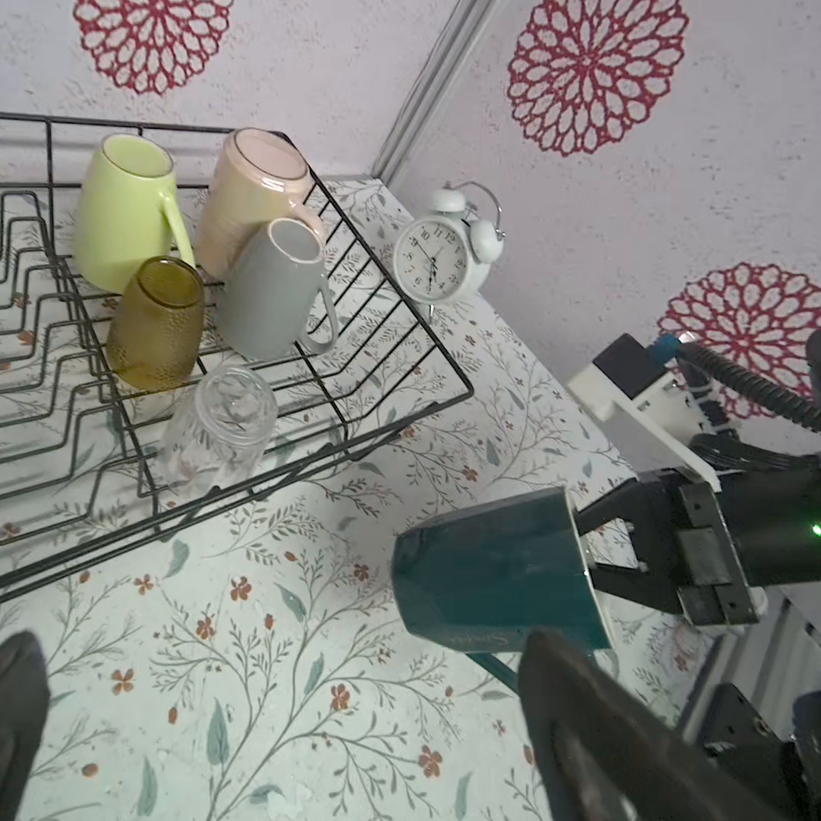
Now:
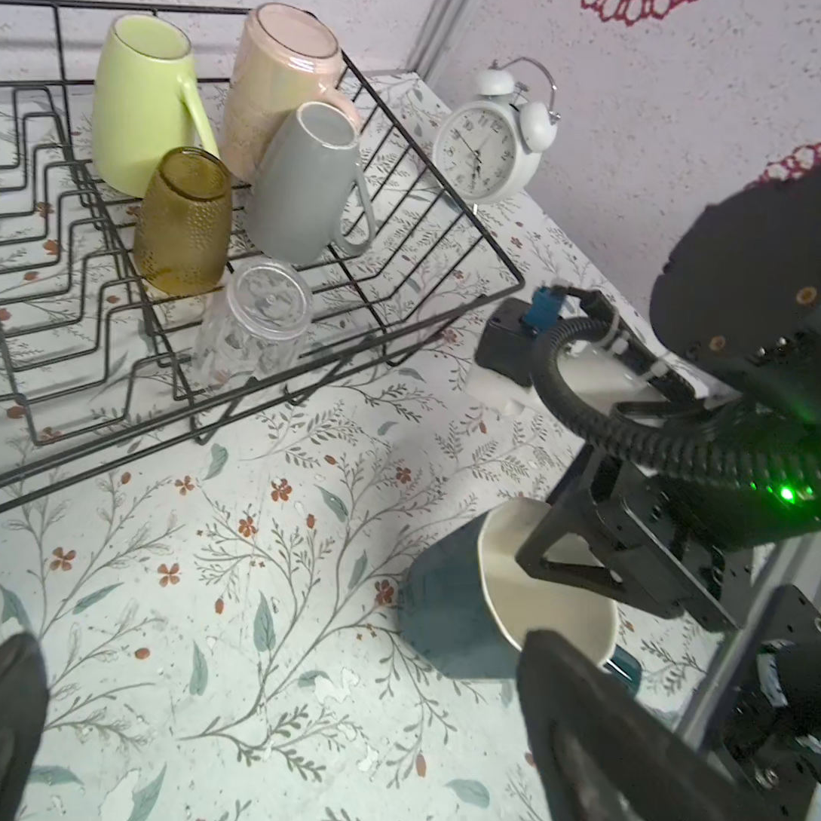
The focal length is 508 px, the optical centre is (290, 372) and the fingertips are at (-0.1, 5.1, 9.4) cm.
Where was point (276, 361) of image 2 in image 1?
[241, 461]
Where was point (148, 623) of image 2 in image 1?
[98, 736]
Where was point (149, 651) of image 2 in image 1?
[97, 767]
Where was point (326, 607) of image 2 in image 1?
[282, 714]
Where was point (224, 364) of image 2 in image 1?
[191, 457]
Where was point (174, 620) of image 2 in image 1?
[125, 732]
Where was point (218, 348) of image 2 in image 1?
[186, 444]
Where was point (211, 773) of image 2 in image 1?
out of view
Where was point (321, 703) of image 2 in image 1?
out of view
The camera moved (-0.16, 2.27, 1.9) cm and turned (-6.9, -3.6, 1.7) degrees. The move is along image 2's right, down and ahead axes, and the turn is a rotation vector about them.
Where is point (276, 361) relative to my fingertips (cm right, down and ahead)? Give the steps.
In image 1: (241, 461)
Lens distortion: small, but non-square pixels can throw off triangulation
Depth by eye ≈ 32.6 cm
Right of the camera = (x - centre x) × depth / focal length = (276 - 290) × 32.6 / 508 = -0.9 cm
Down from the camera = (y - centre y) × depth / focal length = (361 - 372) × 32.6 / 508 = -0.7 cm
From the fingertips = (right, down, depth) - fingertips = (-0.9, -0.7, 32.6) - (-0.1, 5.1, 9.4) = (-0.8, -5.8, 23.2) cm
Would the fingertips close on that exact spot? no
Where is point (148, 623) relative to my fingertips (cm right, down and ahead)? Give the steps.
In image 1: (98, 736)
Lens distortion: small, but non-square pixels can throw off triangulation
Depth by eye ≈ 29.7 cm
Right of the camera ≈ -8.3 cm
Down from the camera ≈ 13.8 cm
From the fingertips = (right, down, depth) - fingertips = (-8.3, 13.8, 29.7) - (-0.1, 5.1, 9.4) = (-8.2, 8.7, 20.3) cm
Would the fingertips close on that exact spot? no
